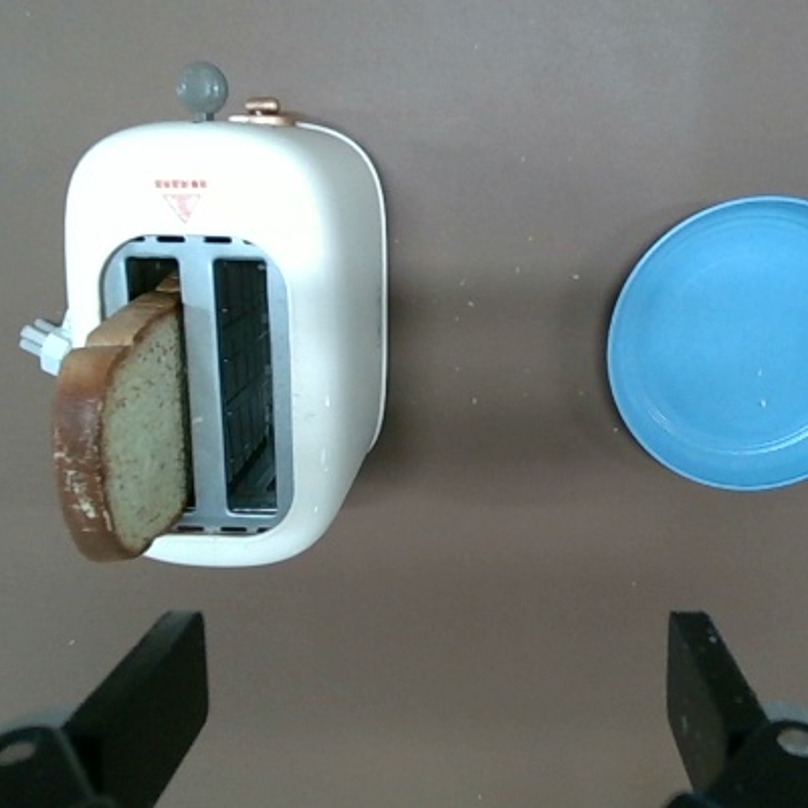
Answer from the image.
Question: If you push the toaster toward the centre of the photo, on which side of it are you, left or right?
Answer: left

Question: If the image were rotated a full 360 degrees, which side would the toaster be on, right or left?
Answer: left

Question: If the camera had to face the blue plate near column 758, row 332 squarely, which way would it rotate, left or right?
Answer: right

